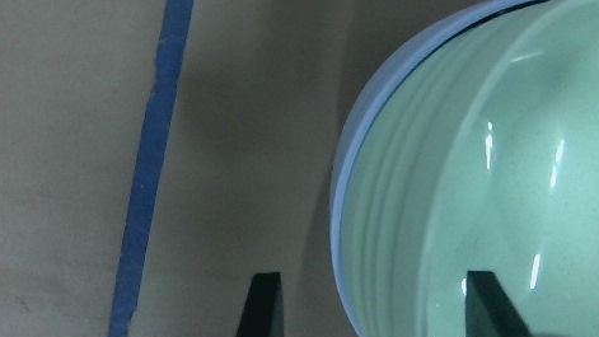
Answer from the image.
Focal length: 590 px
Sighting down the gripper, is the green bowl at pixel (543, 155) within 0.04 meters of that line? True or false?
false

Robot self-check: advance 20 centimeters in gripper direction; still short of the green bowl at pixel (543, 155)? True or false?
false

